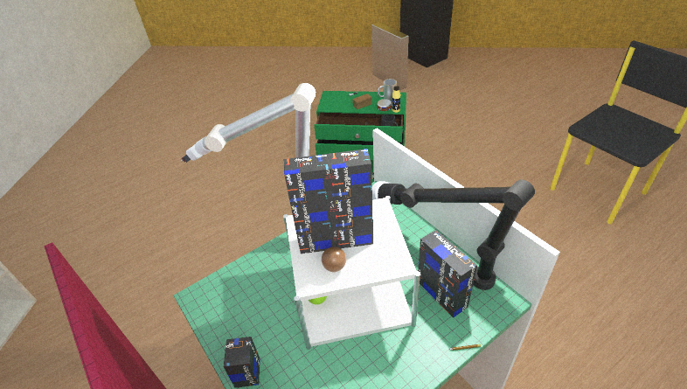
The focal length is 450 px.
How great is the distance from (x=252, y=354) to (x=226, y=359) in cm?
6.8

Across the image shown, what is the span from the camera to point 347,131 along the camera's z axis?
2564 mm

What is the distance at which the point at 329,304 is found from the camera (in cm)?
140.7

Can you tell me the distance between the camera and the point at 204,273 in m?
2.544

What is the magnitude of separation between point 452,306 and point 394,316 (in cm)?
17.5

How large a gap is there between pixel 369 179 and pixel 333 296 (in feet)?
1.634

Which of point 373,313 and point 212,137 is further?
point 373,313

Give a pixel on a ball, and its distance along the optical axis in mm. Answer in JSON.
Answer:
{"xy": [333, 259], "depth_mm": 1159}

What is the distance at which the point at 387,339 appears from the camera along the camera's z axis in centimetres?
132.7

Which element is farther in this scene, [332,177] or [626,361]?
[626,361]

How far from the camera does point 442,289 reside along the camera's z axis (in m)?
1.342

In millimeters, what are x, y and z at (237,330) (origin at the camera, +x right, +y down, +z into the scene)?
(-325, 417, 1381)

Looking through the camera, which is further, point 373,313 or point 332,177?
point 373,313

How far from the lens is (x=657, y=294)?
7.405 feet

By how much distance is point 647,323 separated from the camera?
2.149 metres

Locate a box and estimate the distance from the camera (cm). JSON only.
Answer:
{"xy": [446, 273], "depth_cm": 128.1}

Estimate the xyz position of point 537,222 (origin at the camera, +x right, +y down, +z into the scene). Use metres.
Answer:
(1.150, 0.165, 2.653)

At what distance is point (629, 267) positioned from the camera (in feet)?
7.825

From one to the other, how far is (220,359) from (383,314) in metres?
0.496
